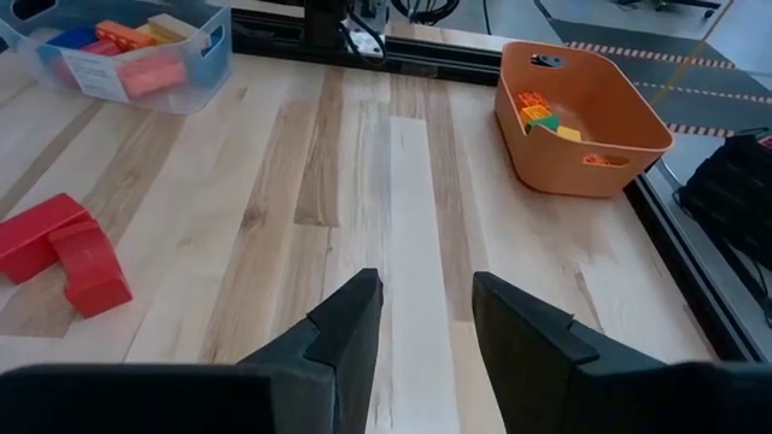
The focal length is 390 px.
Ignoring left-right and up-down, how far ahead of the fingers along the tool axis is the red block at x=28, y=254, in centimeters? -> 14.6
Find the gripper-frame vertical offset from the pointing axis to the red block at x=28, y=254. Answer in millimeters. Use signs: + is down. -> 61
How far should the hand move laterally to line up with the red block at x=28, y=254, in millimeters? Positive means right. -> -261
